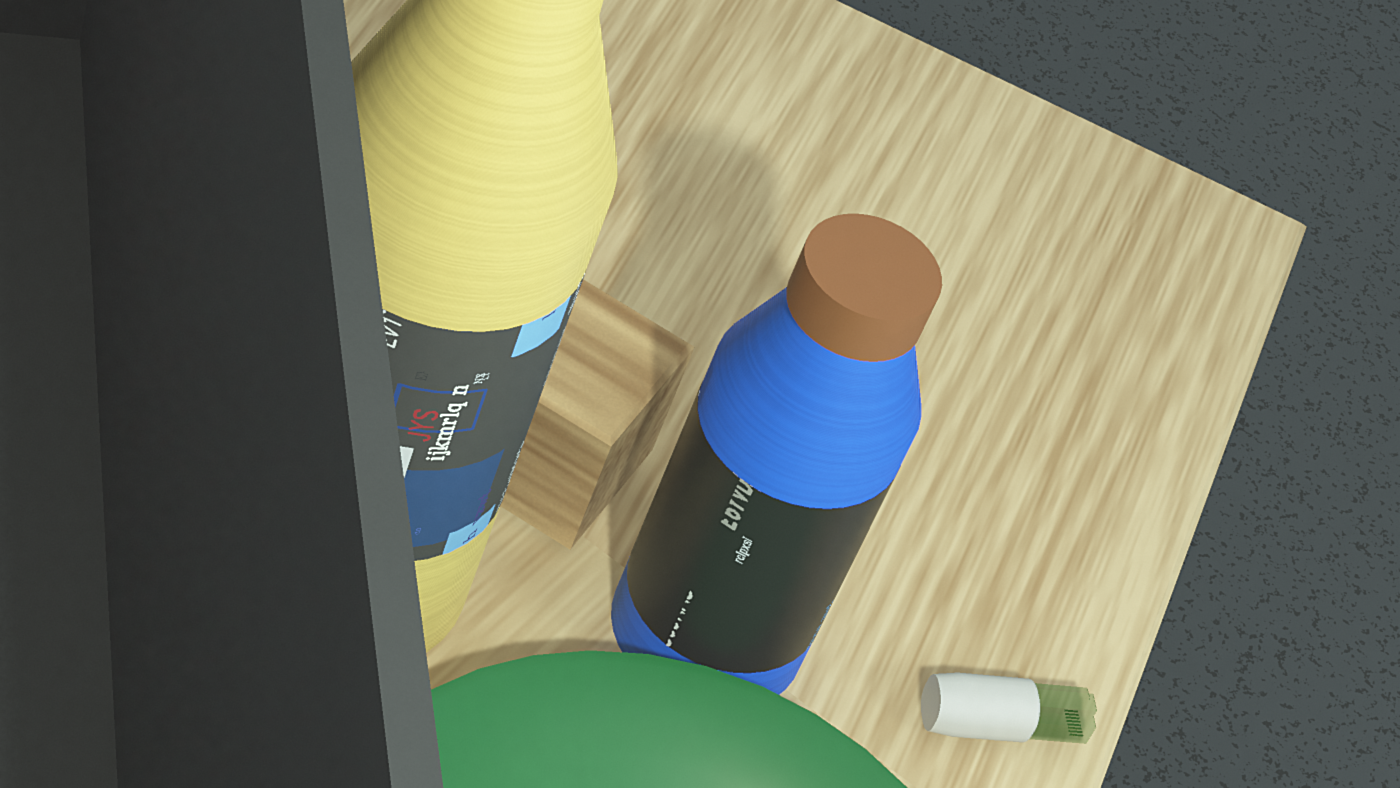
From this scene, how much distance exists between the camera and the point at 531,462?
0.75 meters

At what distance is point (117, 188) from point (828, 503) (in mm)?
183

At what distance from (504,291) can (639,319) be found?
12.9 cm

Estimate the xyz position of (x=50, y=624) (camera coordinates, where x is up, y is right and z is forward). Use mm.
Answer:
(-50, -142, 701)

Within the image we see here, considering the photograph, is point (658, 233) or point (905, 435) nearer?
point (905, 435)

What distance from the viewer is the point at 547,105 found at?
0.61 metres

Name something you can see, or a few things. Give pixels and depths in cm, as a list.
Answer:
- plug (1006, 709): 74.7 cm

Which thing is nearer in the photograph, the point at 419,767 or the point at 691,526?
the point at 419,767

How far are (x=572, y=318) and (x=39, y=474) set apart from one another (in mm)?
127

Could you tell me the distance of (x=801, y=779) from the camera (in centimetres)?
71.6

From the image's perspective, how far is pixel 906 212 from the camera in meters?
0.87

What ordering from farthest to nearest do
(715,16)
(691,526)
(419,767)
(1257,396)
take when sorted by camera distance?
(1257,396)
(715,16)
(691,526)
(419,767)

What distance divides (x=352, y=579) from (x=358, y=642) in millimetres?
11

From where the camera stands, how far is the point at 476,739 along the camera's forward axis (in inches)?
27.48

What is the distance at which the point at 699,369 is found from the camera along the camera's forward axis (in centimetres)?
81.1

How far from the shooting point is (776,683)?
0.74 m

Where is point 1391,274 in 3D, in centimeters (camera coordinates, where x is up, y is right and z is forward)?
(7.9, 45.8, 212.8)

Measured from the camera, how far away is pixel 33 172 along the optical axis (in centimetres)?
78.8
